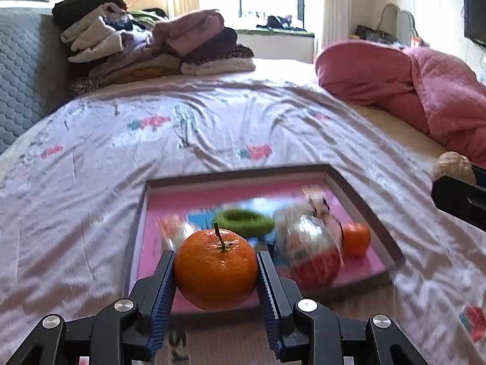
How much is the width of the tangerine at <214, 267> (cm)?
~3.7 cm
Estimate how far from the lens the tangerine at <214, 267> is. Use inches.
~3.8 in
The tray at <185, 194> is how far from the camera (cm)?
~38.4 cm
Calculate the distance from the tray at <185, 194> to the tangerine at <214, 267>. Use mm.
~292 mm
